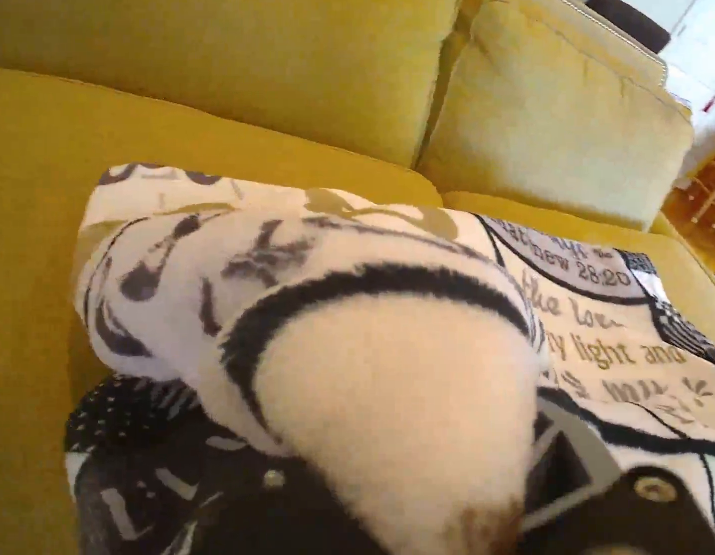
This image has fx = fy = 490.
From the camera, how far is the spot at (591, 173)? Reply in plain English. The spot at (591, 173) lies at roughly 32.8 in from the camera.
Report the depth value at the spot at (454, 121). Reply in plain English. The z-distance from the camera to the spot at (454, 121) is 30.3 in.
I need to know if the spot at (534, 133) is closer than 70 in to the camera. Yes
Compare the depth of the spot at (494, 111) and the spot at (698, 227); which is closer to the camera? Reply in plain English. Comparing the spot at (494, 111) and the spot at (698, 227), the smaller distance from the camera belongs to the spot at (494, 111).
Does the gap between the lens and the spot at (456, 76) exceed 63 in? No
